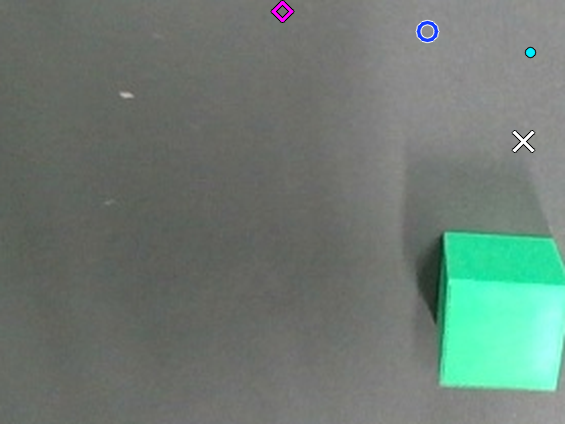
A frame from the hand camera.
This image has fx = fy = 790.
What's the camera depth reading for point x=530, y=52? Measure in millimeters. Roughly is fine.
Around 216 mm
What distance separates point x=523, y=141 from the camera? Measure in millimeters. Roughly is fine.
Around 226 mm
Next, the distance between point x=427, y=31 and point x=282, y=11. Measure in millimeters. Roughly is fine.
Around 40 mm
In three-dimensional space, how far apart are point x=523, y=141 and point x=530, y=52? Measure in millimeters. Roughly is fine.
Around 26 mm
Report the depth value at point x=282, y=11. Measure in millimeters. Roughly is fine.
Around 223 mm
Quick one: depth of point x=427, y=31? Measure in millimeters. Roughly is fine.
Around 219 mm
